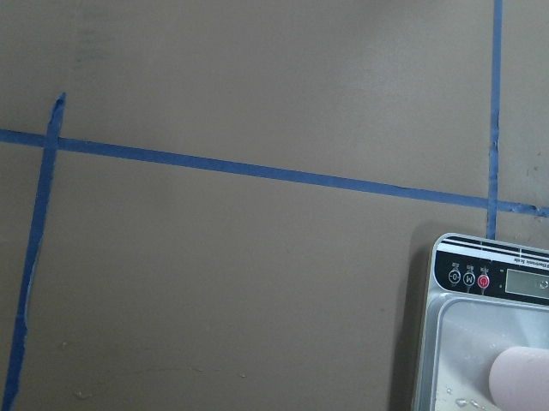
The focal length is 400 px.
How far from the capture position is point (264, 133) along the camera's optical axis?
352mm

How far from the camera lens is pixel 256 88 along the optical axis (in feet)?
1.160

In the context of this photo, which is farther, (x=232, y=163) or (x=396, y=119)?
(x=396, y=119)

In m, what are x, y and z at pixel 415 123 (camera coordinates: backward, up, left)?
(-0.381, 0.081, -0.134)

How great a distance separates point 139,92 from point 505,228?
364 millimetres

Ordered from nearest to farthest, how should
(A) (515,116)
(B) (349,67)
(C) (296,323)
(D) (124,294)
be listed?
(D) (124,294) < (C) (296,323) < (B) (349,67) < (A) (515,116)

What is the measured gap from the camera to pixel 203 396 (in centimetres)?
32.3

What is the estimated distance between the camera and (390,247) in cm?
36.5

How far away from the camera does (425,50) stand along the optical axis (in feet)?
1.279

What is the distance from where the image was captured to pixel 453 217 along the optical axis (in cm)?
38.1

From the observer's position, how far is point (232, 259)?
0.337 meters

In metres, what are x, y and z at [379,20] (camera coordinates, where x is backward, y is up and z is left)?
(-0.383, 0.181, -0.101)

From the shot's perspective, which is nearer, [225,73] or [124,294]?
[124,294]

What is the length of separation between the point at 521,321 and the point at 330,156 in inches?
8.76

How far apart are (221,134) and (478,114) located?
255 mm

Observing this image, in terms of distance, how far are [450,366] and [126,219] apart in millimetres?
294

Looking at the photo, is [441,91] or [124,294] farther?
[441,91]

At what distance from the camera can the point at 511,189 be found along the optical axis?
0.396 metres

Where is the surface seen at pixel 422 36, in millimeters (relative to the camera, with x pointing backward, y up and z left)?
(-391, 169, -145)

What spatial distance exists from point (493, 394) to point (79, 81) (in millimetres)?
425

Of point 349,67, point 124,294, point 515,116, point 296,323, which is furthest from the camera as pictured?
point 515,116

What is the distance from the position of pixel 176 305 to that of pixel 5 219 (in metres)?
0.146

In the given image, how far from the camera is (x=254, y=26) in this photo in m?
0.358
